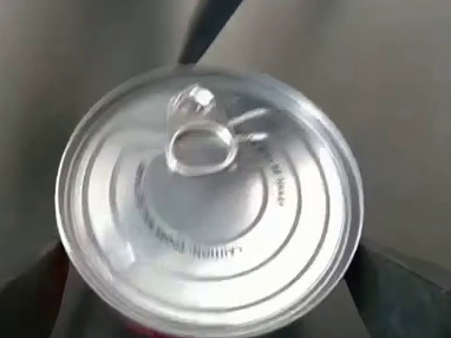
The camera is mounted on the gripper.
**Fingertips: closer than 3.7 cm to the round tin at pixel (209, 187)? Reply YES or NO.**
YES

